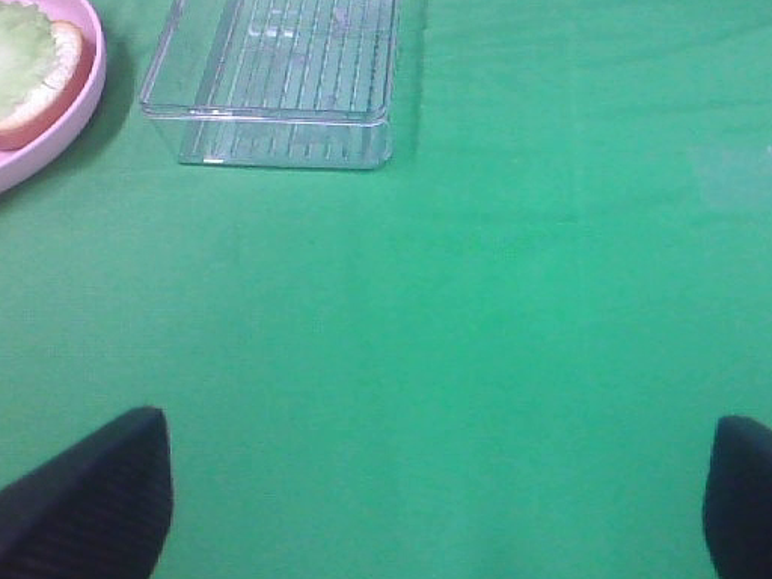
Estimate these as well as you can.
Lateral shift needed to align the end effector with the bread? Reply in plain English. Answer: The side-to-side move that centers the gripper on the bread is 21.7 cm left.
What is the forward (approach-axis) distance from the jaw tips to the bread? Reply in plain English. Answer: Measured along the approach axis, the fingertips are short of the bread by 33.4 cm.
